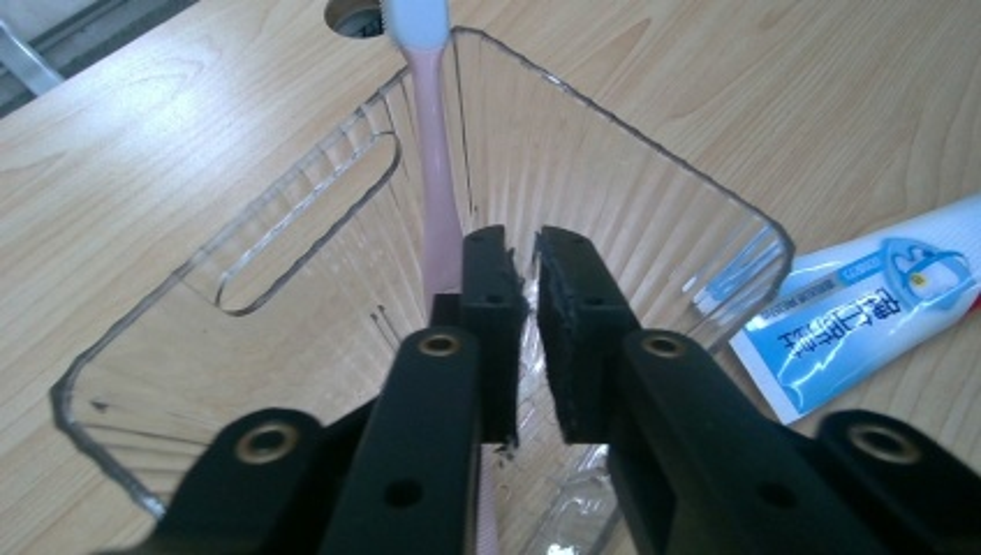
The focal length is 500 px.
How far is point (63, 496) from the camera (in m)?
0.180
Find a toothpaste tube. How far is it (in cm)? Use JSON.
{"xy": [880, 290], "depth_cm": 18.6}
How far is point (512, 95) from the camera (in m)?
0.119
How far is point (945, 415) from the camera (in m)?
0.189
